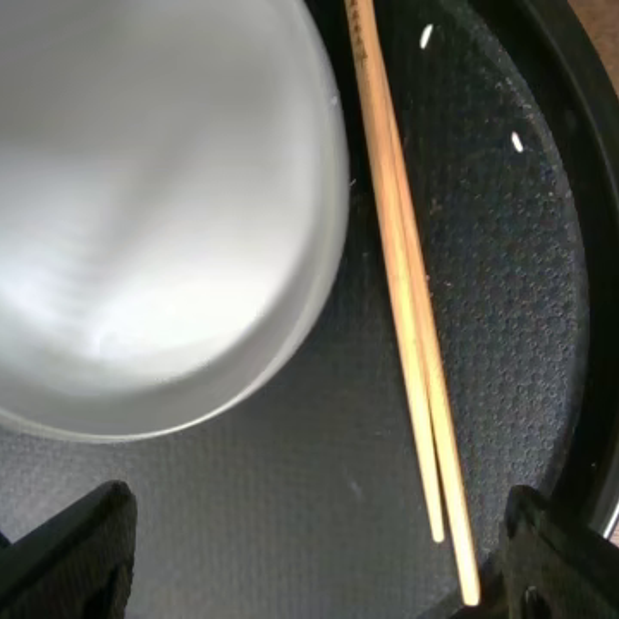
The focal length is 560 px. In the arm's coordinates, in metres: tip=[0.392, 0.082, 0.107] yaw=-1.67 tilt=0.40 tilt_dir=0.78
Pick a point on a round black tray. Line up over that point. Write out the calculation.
Round black tray: at (532, 212)
Where the gripper would land: (408, 360)
Gap right in the image ≈ 0.036 m
Gap up in the image ≈ 0.049 m
Image right, in the arm's axes = (cos(yaw), sin(yaw)) = (cos(-1.67), sin(-1.67)) = (-0.099, -0.995)
Image up, in the arm's axes = (-sin(yaw), cos(yaw)) = (0.995, -0.099)
Move = gap right × image right + gap up × image up = 0.036 × (-0.099, -0.995) + 0.049 × (0.995, -0.099) = (0.045, -0.041) m
Goal = tip + move = (0.392, 0.082) + (0.045, -0.041) = (0.437, 0.041) m
Distance to move = √(0.045² + (-0.041)²) = 0.061 m
Lined up before moving (within 0.02 m)? 0.061 ≥ 0.02, so no
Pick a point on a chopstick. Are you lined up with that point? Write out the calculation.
Chopstick: at (406, 269)
Where the gripper would land: (408, 360)
Gap right in the image ≈ -0.001 m
Gap up in the image ≈ 0.031 m
Image right, in the arm's axes = (cos(yaw), sin(yaw)) = (cos(-1.67), sin(-1.67)) = (-0.099, -0.995)
Image up, in the arm's axes = (-sin(yaw), cos(yaw)) = (0.995, -0.099)
Move = gap right × image right + gap up × image up = -0.001 × (-0.099, -0.995) + 0.031 × (0.995, -0.099) = (0.031, -0.002) m
Goal = tip + move = (0.392, 0.082) + (0.031, -0.002) = (0.423, 0.080) m
Distance to move = √(0.031² + (-0.002)²) = 0.031 m
Lined up (within 0.02 m)? 0.031 ≥ 0.02, so no
